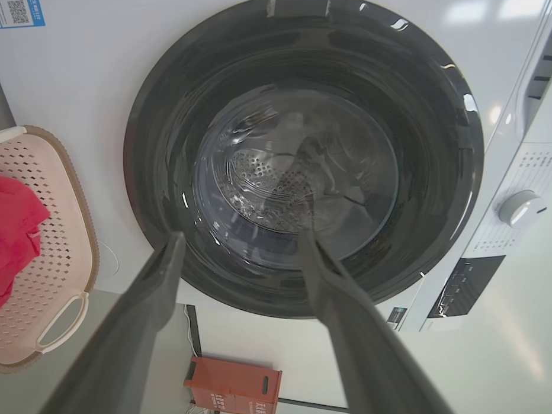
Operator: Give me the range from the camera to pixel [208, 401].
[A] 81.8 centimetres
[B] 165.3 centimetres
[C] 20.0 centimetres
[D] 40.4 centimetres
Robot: B
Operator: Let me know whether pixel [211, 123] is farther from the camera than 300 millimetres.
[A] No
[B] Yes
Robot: B
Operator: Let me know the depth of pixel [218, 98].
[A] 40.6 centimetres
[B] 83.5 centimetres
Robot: A
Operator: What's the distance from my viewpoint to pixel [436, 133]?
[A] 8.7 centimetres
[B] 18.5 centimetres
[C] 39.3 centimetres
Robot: C
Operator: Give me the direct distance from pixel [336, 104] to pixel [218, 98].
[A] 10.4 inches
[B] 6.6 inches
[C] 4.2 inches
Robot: B
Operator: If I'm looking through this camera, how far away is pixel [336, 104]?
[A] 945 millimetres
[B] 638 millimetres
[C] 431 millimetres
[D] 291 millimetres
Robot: C
